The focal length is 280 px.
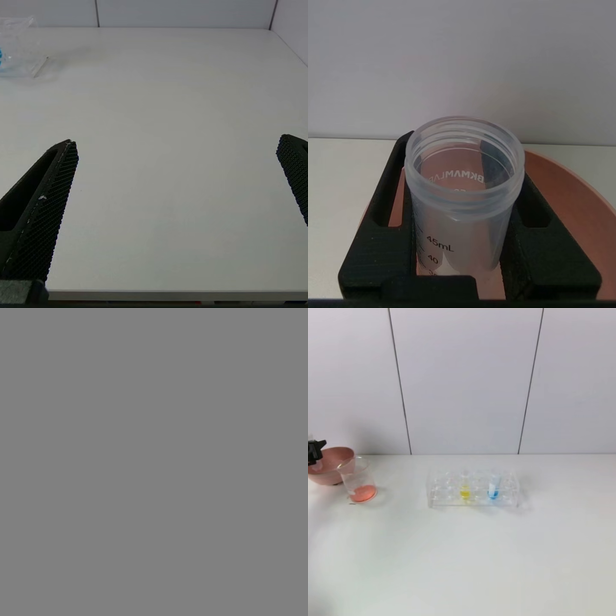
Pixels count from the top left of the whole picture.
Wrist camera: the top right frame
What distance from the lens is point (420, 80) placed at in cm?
22.0

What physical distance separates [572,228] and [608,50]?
0.134 metres

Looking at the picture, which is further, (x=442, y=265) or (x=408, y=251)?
(x=442, y=265)

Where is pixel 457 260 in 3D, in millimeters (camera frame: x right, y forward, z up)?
(-2, 87, -33)

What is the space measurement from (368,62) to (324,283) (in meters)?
0.166

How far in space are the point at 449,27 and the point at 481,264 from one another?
6.18 inches

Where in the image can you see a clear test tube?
(463, 214)

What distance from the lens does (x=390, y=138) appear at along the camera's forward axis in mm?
271

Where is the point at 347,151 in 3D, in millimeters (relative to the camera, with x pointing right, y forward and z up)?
(-110, 255, 3)

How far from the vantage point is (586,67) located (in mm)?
230

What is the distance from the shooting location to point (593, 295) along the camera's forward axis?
68 mm

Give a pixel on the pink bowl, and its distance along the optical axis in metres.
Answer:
(583, 214), 0.182 metres

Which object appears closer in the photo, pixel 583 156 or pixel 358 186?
pixel 358 186

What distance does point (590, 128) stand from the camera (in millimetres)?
291

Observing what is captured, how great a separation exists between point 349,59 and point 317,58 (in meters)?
0.023

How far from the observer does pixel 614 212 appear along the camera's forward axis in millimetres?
168

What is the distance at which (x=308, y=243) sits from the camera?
0.201 metres

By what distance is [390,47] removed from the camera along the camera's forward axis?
0.193m
